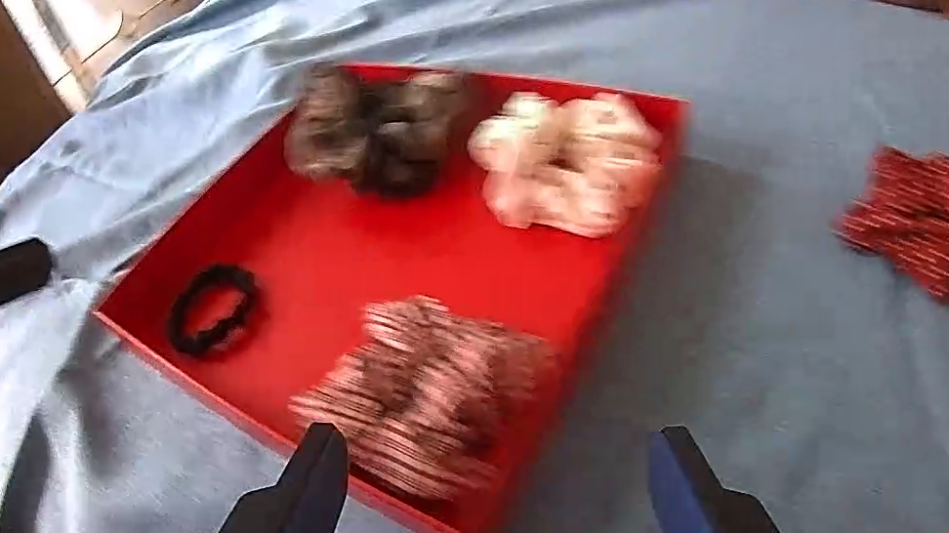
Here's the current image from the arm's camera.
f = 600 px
Nudge the grey furry scrunchie at x=360, y=131 a little rightward in the picture: are the dark red scrunchie at x=927, y=224 and the grey furry scrunchie at x=360, y=131 then further apart or closer together?
Closer together
In the camera image, which way does the gripper travel when it goes straight from the grey furry scrunchie at x=360, y=131 over to the dark red scrunchie at x=927, y=224: right or left?
Right
